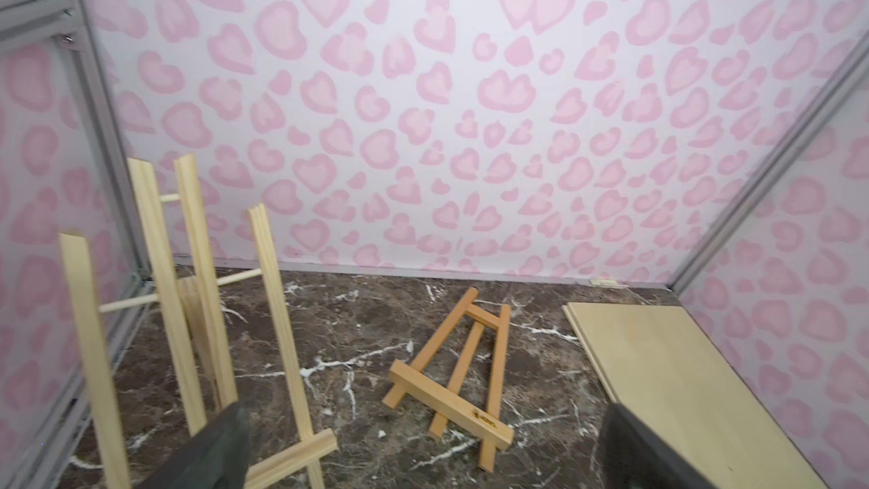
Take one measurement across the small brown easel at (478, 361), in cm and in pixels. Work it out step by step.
True size ≈ 24.3 cm
Edges: (430, 435), (509, 315)
Apparent size = √((509 - 430)² + (435 - 315)²) = 144 px
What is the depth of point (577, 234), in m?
0.81
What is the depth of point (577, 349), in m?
0.71
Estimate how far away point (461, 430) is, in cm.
54.7
